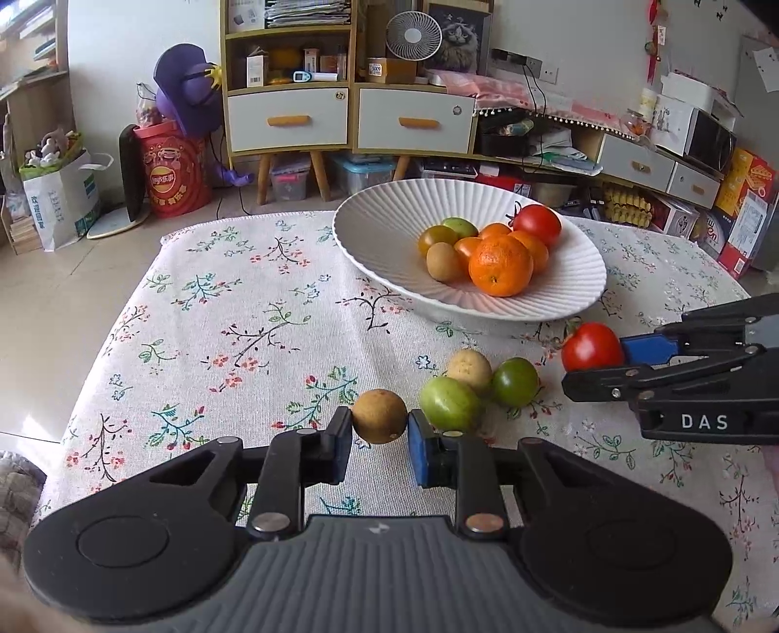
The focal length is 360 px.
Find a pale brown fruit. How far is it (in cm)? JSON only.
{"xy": [468, 368], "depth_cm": 18.2}
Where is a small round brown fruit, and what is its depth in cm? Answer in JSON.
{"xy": [380, 414], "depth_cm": 14.4}
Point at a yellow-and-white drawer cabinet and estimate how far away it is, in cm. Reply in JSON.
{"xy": [291, 119], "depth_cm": 87.9}
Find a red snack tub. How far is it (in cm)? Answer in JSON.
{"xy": [173, 168], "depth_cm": 94.0}
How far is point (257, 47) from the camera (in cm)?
75.9
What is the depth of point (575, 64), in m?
1.002
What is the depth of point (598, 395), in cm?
15.0
